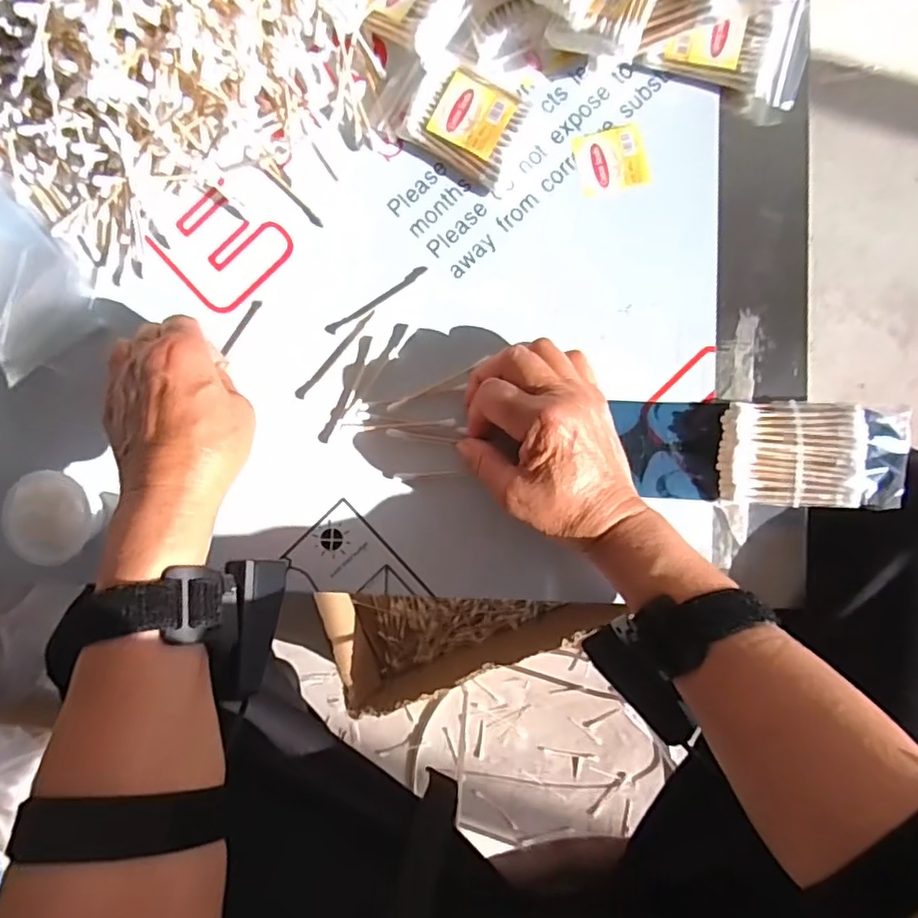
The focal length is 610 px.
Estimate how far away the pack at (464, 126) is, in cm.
38.2
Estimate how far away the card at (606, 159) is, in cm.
38.6
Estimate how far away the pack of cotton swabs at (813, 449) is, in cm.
36.9
